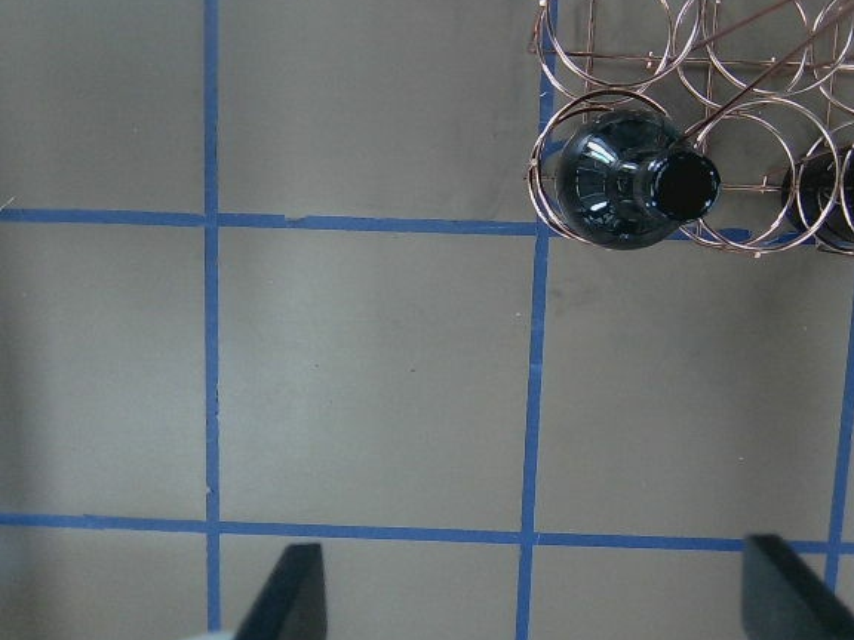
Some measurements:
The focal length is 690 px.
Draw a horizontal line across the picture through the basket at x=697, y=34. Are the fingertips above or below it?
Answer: below
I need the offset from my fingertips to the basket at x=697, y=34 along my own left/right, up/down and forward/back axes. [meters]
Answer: 0.132 to the right, 0.206 up, 0.310 forward
